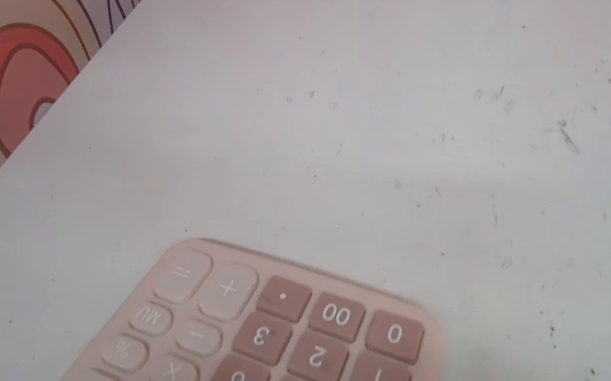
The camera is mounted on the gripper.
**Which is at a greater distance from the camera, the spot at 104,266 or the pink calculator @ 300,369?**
The spot at 104,266

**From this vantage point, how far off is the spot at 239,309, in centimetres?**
16.8 centimetres

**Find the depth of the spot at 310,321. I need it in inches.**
6.4 inches

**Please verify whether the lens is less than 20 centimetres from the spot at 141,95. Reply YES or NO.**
NO

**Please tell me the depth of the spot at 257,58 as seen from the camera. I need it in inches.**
12.0 inches

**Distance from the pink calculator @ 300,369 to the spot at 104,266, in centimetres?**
11.4 centimetres

